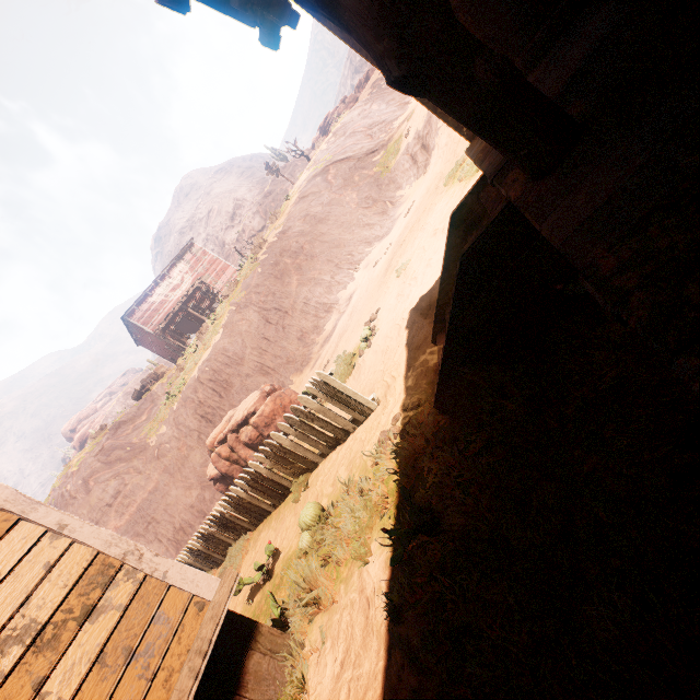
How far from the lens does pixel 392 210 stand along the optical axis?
17.9 m

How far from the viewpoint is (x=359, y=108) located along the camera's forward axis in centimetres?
2595

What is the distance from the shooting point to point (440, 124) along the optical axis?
1357 centimetres

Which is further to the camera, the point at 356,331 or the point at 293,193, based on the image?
the point at 293,193

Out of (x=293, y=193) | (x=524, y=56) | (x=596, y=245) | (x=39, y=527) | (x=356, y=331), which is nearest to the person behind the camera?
(x=596, y=245)

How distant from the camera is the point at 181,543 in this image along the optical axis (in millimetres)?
14930

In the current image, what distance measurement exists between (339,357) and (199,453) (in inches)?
428

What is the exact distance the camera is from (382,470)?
361cm

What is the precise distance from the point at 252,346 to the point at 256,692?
49.6 ft

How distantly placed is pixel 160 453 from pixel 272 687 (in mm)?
16885

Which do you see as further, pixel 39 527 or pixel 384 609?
pixel 39 527

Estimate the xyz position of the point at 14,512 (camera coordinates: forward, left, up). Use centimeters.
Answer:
(276, 264, -128)

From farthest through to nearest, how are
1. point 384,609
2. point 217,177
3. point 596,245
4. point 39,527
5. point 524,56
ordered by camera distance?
point 217,177
point 524,56
point 39,527
point 384,609
point 596,245

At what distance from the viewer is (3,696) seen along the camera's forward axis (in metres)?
2.20

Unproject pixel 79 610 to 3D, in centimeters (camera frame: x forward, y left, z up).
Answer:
(261, 202, -194)

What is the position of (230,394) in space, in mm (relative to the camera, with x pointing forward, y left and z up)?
(16578, 5673, -2098)

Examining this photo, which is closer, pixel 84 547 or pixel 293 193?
pixel 84 547

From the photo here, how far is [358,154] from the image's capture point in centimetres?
2205

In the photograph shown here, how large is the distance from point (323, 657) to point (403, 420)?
224cm

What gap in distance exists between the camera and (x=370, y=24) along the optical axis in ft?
5.01

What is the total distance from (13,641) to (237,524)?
5586mm

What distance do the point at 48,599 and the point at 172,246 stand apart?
3091 inches

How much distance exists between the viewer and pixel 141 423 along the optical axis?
21656mm
